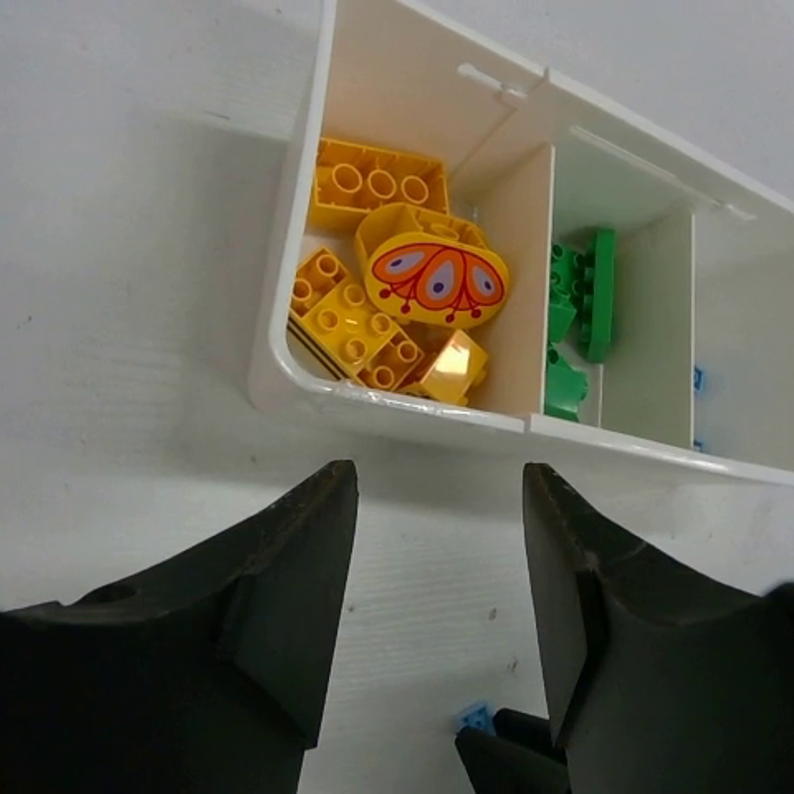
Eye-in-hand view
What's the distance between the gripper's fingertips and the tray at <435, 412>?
0.052 metres
